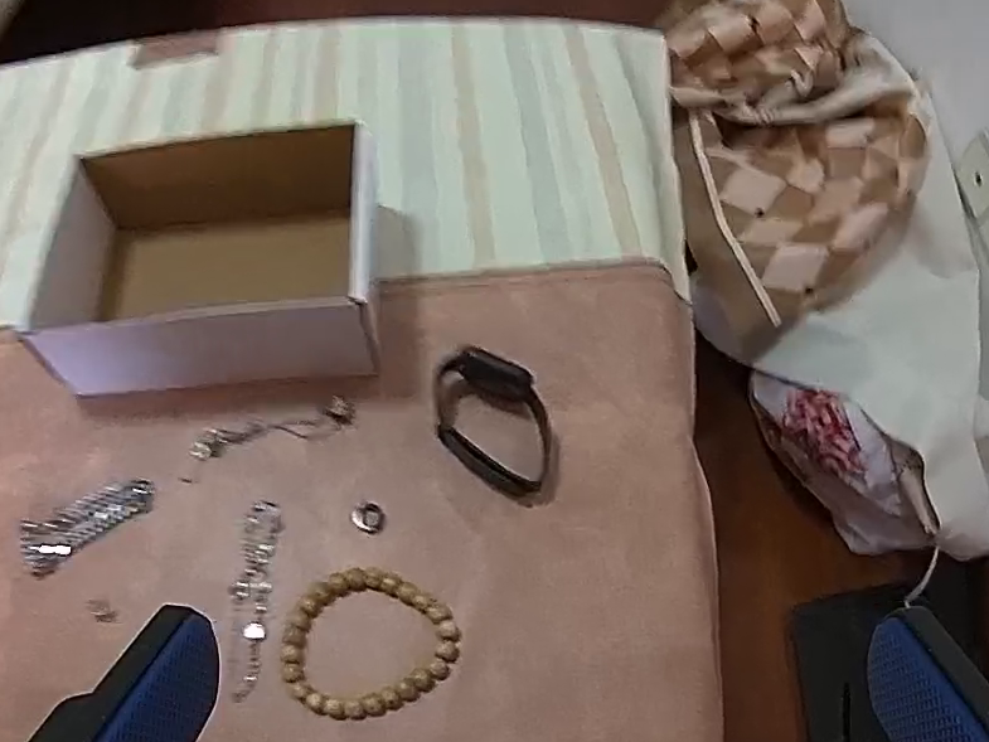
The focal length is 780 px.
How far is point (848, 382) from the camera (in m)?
0.722
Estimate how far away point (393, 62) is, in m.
0.516
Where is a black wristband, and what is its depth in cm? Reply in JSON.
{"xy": [475, 372], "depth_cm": 38.5}
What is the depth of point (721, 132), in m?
0.896
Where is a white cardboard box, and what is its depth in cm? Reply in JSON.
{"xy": [203, 258], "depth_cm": 42.6}
